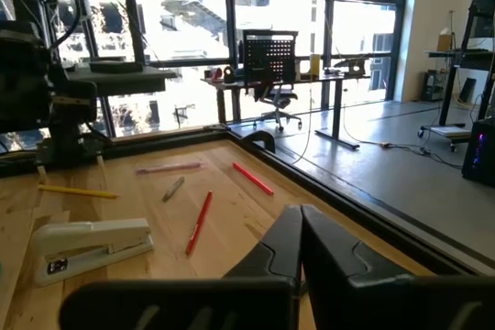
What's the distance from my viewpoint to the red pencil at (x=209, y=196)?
0.506 m
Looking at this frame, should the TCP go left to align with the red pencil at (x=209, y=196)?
yes
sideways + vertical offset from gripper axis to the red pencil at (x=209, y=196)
left: 0.122 m / down: 0.171 m
